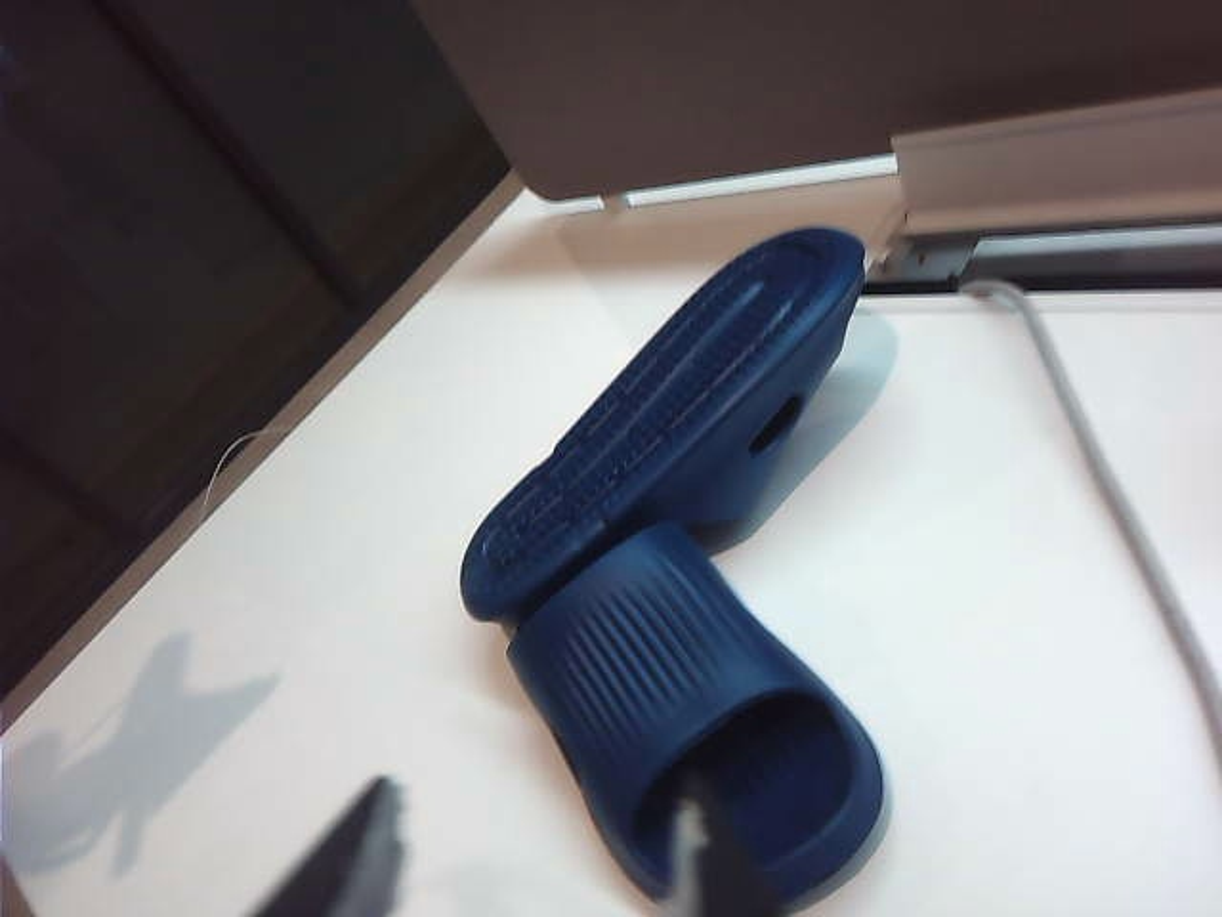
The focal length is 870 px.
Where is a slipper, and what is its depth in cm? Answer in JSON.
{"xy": [676, 444], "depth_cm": 41.6}
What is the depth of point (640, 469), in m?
0.422
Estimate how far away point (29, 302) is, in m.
2.344
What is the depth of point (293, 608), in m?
0.618
